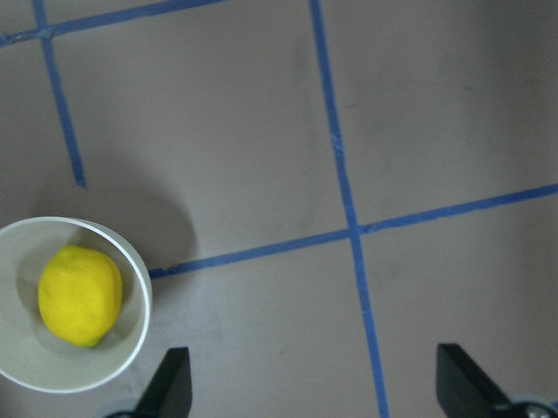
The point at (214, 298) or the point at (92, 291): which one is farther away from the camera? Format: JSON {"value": "point at (214, 298)"}
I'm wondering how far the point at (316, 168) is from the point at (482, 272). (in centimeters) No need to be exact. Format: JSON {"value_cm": 20}
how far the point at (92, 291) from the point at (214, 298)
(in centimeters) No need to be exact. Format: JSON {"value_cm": 11}
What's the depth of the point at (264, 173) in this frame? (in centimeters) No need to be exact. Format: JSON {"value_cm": 39}
